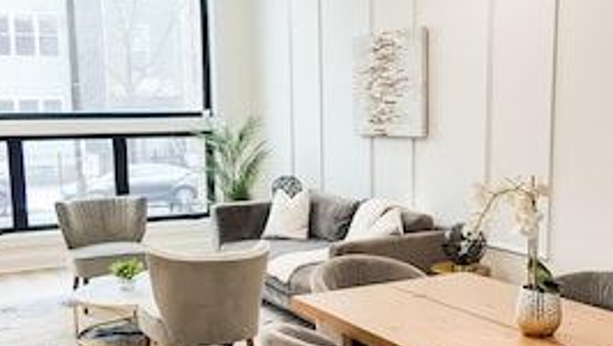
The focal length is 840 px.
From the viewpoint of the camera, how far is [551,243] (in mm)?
4525

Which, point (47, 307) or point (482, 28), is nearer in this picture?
point (482, 28)

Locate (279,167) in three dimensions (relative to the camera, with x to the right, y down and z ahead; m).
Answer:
(-0.23, -0.05, 7.88)

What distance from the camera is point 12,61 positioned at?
760 cm

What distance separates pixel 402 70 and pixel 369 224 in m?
1.08

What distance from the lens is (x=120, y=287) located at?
5191 millimetres

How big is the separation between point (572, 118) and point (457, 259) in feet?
3.78

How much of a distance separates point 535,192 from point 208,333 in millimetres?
2201

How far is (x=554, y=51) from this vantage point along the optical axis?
4.45 m

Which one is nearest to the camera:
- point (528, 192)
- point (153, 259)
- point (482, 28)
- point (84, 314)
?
point (528, 192)

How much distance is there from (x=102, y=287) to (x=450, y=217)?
2223 mm

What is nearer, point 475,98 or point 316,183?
point 475,98

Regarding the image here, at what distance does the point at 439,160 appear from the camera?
18.0ft

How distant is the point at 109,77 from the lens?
26.1 feet

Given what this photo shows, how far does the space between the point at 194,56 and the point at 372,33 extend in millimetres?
2668

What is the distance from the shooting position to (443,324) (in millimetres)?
2771

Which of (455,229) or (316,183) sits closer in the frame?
(455,229)

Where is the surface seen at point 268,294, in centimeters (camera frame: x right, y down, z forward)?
(-25, 83, 576)

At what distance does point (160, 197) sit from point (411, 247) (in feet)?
12.4

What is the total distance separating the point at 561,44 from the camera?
4.41 m

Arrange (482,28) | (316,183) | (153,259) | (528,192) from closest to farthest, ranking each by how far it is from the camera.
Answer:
(528,192) → (153,259) → (482,28) → (316,183)

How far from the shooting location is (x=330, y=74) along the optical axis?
22.5 ft

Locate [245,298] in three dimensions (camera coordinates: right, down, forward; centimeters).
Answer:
(-30, 64, 428)
